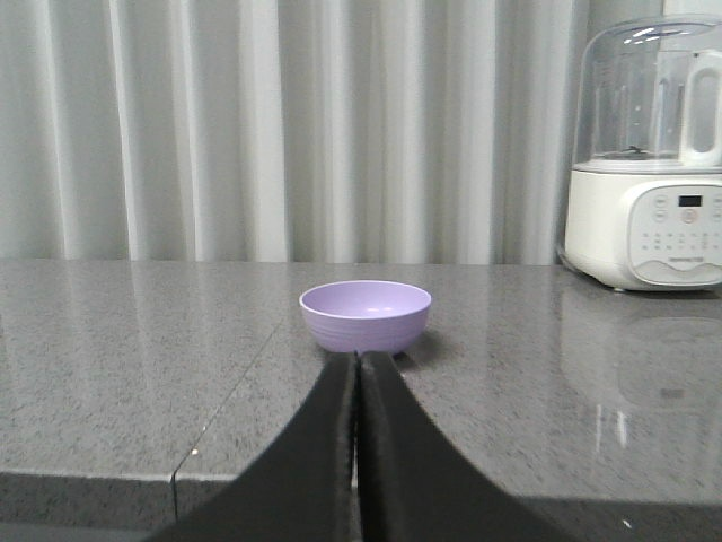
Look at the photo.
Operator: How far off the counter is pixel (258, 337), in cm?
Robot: roughly 0.0 centimetres
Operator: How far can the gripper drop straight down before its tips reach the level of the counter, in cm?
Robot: roughly 16.4 centimetres
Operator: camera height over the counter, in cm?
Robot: roughly 21.9 centimetres
